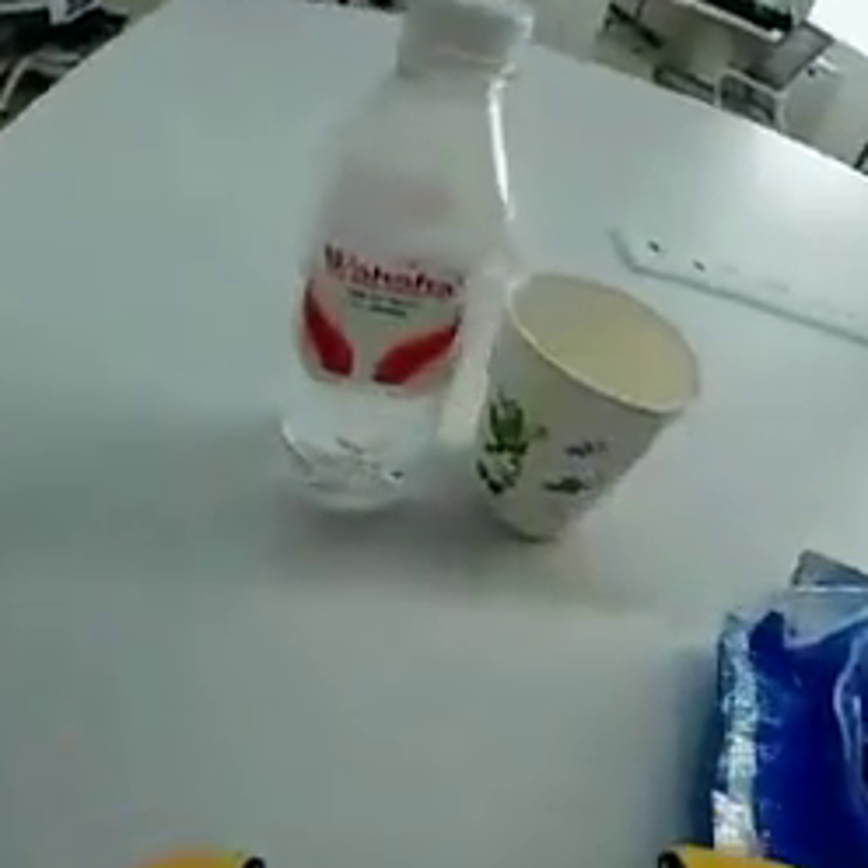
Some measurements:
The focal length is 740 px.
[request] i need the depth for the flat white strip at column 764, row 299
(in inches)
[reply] around 19.1 inches
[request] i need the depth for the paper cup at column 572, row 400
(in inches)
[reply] around 8.7 inches
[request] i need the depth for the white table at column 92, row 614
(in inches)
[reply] around 8.3 inches
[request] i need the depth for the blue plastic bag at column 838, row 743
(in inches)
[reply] around 8.5 inches
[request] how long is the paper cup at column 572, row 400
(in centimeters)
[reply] around 8.7 centimeters
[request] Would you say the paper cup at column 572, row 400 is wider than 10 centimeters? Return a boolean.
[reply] false
